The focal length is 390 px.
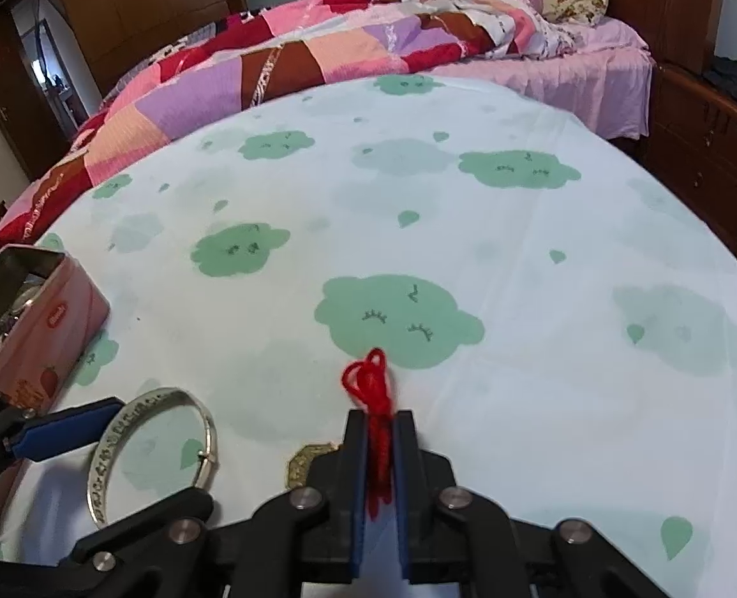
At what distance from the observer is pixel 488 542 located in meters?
0.061

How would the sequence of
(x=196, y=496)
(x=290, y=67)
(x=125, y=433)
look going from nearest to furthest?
(x=196, y=496) < (x=125, y=433) < (x=290, y=67)

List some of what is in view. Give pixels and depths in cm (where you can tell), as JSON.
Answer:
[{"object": "bangle", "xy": [97, 475]}, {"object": "patchwork quilt", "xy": [324, 48], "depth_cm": 77.2}, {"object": "pendant", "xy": [299, 463]}, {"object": "red knotted cord", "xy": [372, 380]}]

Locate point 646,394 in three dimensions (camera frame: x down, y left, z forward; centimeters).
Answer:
(3.2, -9.7, 10.8)

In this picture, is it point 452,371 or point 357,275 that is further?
point 357,275

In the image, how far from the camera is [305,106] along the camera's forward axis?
32.8cm

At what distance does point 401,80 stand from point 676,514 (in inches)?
14.41

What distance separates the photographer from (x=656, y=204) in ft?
0.548

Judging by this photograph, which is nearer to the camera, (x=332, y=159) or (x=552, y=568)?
(x=552, y=568)

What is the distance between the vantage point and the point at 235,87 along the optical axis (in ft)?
2.340

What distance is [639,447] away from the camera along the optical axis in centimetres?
9.7

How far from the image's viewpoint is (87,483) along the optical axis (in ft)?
0.422

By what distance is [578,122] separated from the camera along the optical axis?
237mm

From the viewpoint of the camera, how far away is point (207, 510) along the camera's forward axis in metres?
0.113

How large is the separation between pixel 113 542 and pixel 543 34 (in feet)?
3.947

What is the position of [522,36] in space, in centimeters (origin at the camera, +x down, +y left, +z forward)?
(-70.3, -39.9, 80.1)

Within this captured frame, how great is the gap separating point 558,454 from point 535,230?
0.349 feet

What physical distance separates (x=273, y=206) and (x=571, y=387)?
191 mm
